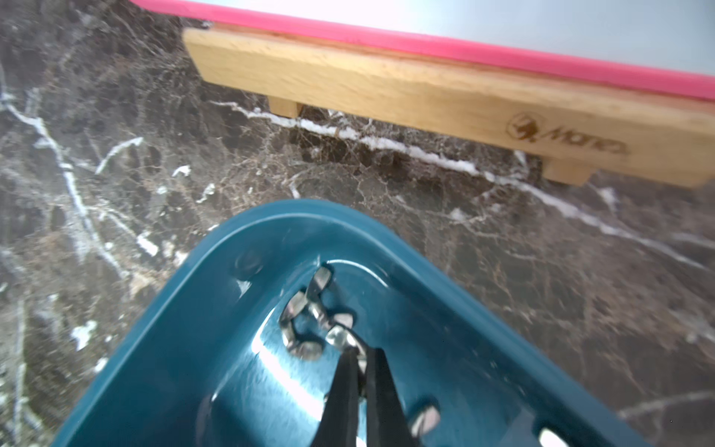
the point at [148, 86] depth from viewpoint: 17.9cm
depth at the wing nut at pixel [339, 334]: 12.9cm
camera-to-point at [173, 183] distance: 16.6cm
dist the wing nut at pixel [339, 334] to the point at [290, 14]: 13.5cm
